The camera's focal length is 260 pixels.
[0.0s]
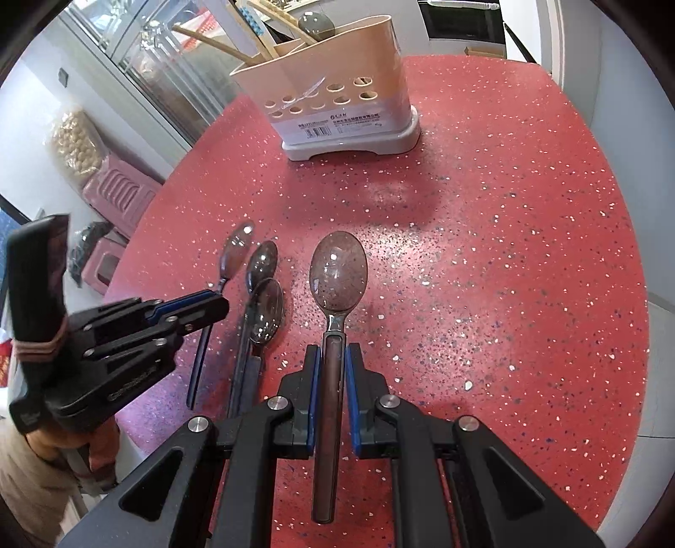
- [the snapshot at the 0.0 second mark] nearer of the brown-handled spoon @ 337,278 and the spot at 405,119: the brown-handled spoon @ 337,278
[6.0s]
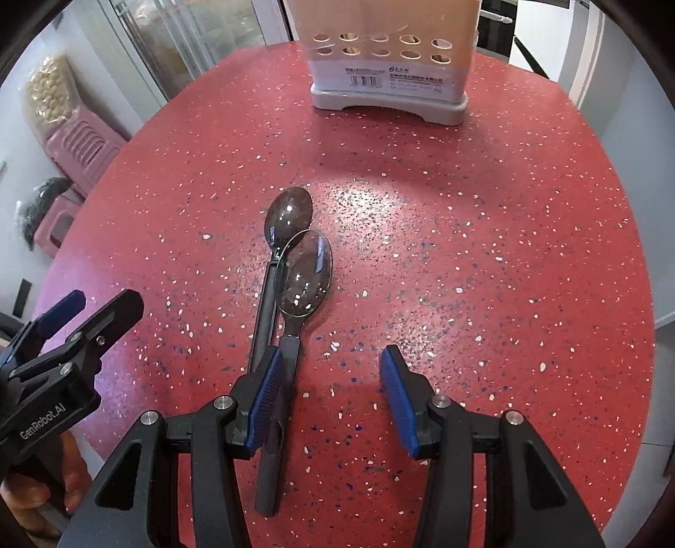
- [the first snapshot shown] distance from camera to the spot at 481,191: 6.9 in
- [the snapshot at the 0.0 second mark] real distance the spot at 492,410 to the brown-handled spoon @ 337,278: 4.7 in
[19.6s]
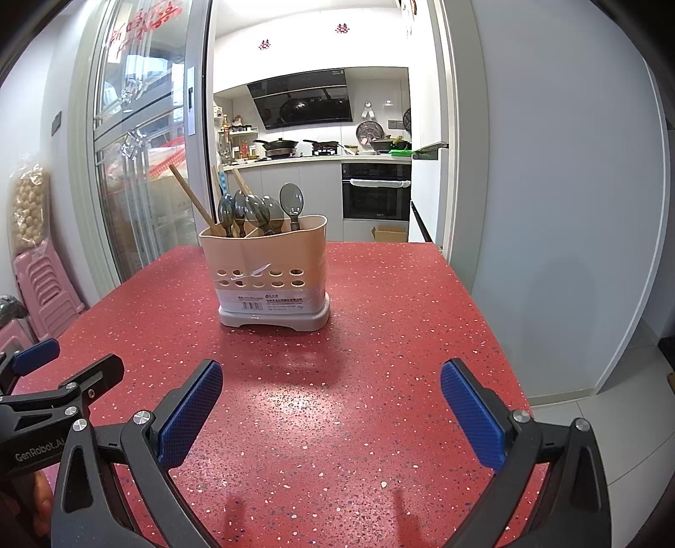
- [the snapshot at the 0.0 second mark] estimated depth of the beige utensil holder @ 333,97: 7.2 in
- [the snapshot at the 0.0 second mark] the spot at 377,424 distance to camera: 2.8 in
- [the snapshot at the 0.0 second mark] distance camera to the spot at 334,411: 4.0 in
